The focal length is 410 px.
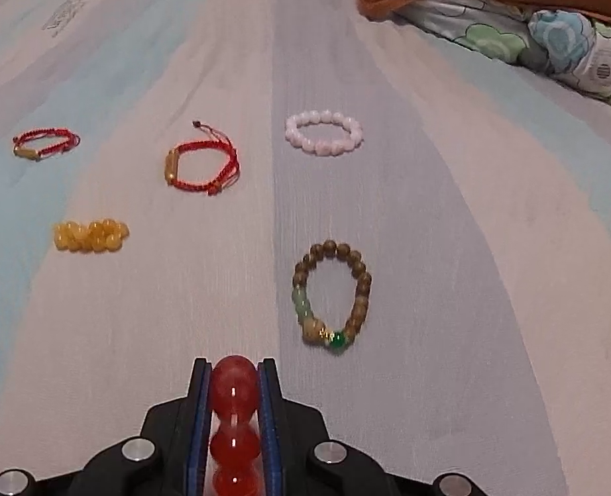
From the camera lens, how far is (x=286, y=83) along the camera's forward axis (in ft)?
1.486

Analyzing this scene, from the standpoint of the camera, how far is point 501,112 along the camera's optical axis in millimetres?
455

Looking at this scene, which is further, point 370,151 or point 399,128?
point 399,128

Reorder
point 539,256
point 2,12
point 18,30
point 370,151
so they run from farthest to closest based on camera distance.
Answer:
1. point 2,12
2. point 18,30
3. point 370,151
4. point 539,256

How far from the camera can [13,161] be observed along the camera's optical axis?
0.311m

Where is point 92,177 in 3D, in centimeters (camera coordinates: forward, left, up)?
(29.2, 16.8, 6.0)

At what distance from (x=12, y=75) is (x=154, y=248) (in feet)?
1.913

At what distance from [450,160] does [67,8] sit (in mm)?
1015

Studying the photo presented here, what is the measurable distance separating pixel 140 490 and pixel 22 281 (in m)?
0.214

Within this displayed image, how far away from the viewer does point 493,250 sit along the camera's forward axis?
264 millimetres

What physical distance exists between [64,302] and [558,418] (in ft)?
0.948

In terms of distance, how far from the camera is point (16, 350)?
18.0 cm

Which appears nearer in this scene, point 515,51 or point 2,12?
point 515,51

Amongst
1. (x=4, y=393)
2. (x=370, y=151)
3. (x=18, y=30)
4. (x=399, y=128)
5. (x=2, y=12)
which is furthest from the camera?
(x=2, y=12)

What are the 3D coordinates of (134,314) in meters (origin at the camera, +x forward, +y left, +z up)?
(0.206, 0.092, -0.036)

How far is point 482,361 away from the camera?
203 millimetres

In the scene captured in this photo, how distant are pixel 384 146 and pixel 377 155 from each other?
19 mm

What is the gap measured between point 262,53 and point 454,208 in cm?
39.3

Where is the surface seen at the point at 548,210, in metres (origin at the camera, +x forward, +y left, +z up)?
(0.306, -0.210, 0.034)

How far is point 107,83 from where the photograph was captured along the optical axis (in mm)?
456

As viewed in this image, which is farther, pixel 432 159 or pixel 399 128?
pixel 399 128

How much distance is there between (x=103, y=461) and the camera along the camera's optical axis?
0.205ft

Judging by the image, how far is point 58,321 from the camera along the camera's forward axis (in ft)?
0.644
